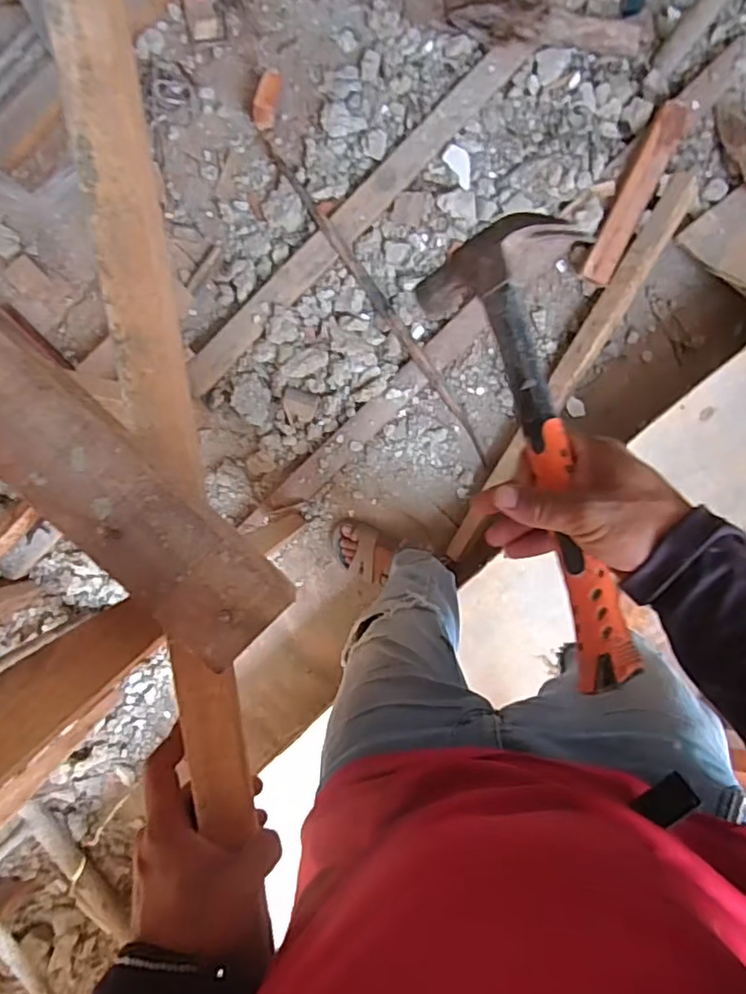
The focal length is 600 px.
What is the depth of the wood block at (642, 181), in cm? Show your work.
Edge pixels: (680, 102), (587, 282)
True size ~ 37.8 cm
Apparent size = sqrt((680 - 587)**2 + (282 - 102)**2) = 203 px
Depth = focal length * true size / apparent size = 600 * 37.8 / 203 = 111.7 cm
